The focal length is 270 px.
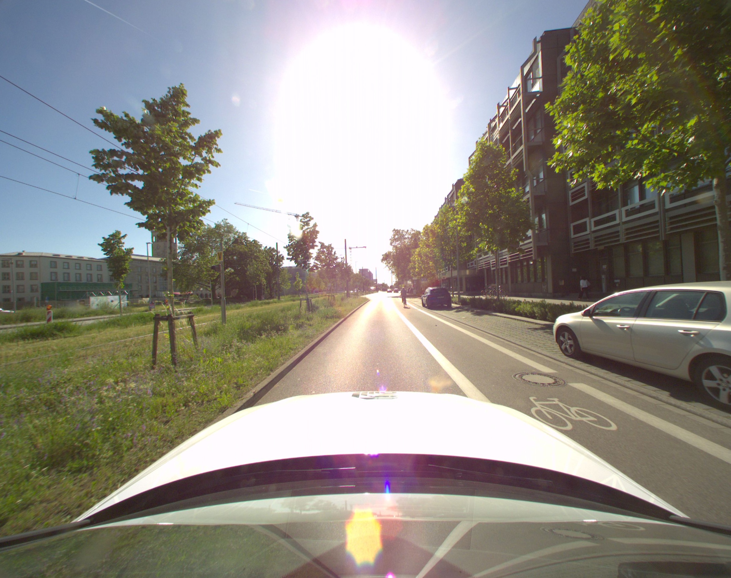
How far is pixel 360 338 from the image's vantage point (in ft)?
29.8

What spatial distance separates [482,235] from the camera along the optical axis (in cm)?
1477

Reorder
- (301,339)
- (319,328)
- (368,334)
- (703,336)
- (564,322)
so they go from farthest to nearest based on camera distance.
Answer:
(319,328) > (368,334) > (301,339) > (564,322) > (703,336)

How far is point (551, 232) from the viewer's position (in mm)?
21286

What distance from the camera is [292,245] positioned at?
16833 millimetres

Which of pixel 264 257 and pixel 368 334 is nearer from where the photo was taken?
pixel 368 334

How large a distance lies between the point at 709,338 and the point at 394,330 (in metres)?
8.03

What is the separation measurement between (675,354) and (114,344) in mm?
13539

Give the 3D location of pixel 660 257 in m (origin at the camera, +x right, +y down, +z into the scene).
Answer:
(16.67, -1.69, 15.75)

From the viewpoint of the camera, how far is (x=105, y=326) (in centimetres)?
1514

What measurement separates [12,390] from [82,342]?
7512 millimetres

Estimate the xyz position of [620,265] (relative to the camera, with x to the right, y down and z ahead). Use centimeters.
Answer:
(1688, -147, 1849)

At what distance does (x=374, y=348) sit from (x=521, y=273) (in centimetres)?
2439

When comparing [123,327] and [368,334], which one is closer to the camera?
[368,334]

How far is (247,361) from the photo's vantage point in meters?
5.52

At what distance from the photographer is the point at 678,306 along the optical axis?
13.4 feet

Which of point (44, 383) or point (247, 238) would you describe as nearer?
point (44, 383)

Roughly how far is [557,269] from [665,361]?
20375 mm

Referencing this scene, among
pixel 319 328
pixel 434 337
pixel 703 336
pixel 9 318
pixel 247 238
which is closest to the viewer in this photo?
pixel 703 336

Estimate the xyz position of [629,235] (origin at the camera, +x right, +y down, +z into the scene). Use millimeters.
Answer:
(15252, -3036, 16131)

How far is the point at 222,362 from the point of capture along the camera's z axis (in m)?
5.21

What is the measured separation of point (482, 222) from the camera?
1566 centimetres

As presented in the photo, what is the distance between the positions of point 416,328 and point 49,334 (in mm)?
14767
